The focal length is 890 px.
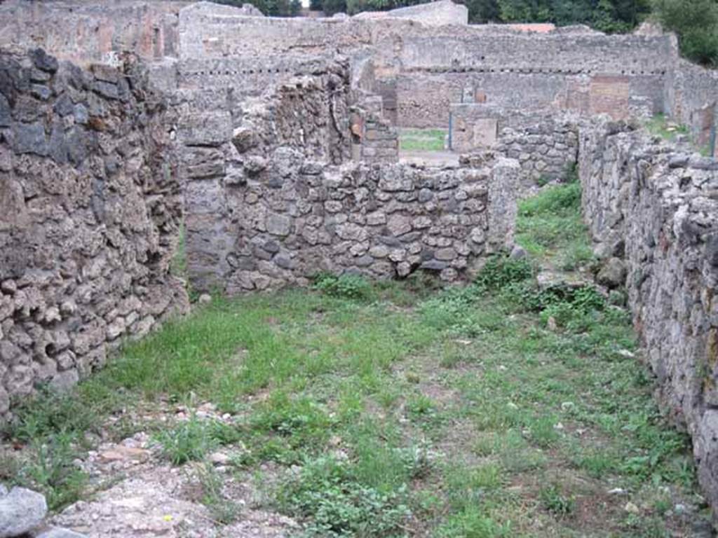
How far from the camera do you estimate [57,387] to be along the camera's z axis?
5332 millimetres

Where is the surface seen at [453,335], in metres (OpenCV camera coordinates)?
(0.76, 0.54, 7.16)

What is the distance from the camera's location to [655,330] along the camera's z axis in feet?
19.9

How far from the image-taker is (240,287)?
855 centimetres

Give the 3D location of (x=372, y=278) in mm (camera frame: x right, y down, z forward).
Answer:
(131, 91, 8523)

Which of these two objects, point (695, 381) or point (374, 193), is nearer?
point (695, 381)

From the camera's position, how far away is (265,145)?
30.3 ft

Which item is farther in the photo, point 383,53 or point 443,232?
point 383,53

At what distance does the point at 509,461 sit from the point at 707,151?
1496 cm

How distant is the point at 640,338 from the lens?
6816 millimetres

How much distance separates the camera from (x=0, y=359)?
4.86 metres

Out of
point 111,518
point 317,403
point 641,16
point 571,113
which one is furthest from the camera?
point 641,16

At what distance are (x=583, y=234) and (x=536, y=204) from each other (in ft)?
6.66

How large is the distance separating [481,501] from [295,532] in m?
0.95

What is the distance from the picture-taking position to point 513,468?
4.69 meters

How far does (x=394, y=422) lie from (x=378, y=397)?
389 mm

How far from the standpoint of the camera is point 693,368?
15.4 feet

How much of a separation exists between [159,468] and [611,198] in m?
6.56

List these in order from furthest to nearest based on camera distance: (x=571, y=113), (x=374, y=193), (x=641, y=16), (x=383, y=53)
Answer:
(x=641, y=16)
(x=383, y=53)
(x=571, y=113)
(x=374, y=193)

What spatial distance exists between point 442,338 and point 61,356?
2976 millimetres

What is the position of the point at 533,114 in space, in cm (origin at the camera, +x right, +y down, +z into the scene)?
(372, -329, 1892)

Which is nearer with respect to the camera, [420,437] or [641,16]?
[420,437]

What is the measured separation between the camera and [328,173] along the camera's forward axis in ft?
27.6
